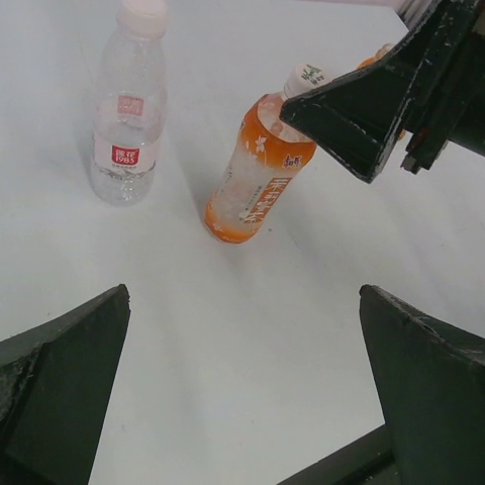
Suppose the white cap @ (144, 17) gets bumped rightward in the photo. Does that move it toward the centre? Yes.
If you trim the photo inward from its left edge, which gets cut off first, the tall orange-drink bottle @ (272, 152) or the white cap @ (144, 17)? The white cap.
